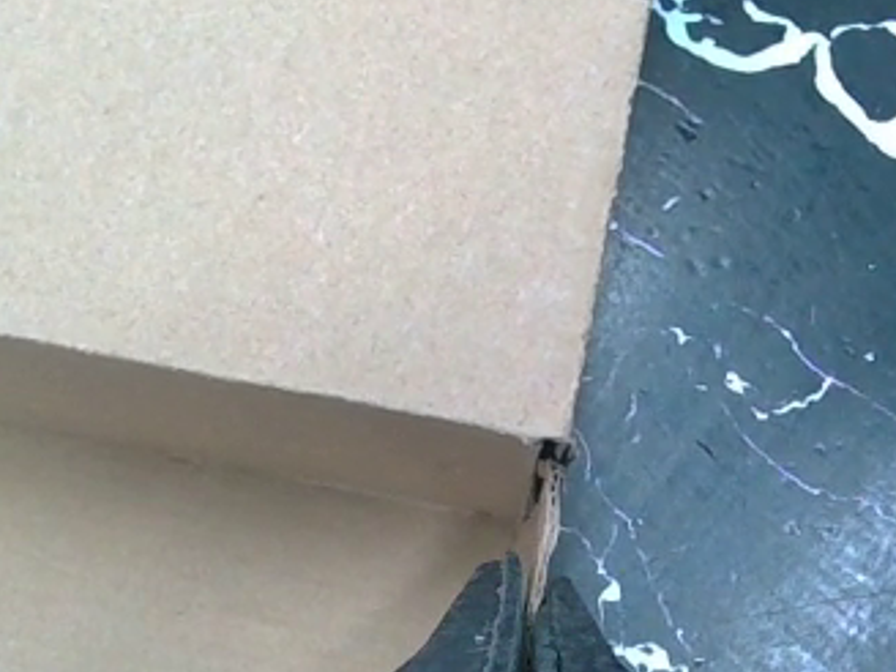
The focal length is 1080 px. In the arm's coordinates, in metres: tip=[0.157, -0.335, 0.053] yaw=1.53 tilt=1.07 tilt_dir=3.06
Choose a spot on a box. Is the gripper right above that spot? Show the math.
Box: pixel (157, 151)
Spot straight below the gripper: (518, 617)
Gap right in the image ≈ -0.047 m
Gap up in the image ≈ 0.053 m
Image right, in the arm's axes = (cos(yaw), sin(yaw)) = (cos(1.53), sin(1.53)) = (0.041, 0.999)
Image up, in the arm's axes = (-sin(yaw), cos(yaw)) = (-0.999, 0.041)
Move = gap right × image right + gap up × image up = -0.047 × (0.041, 0.999) + 0.053 × (-0.999, 0.041) = (-0.055, -0.045) m
Target = tip + move = (0.157, -0.335) + (-0.055, -0.045) = (0.102, -0.380) m
Length of the move = √((-0.055)² + (-0.045)²) = 0.071 m
Lined up (within 0.02 m)? 0.071 ≥ 0.02, so no
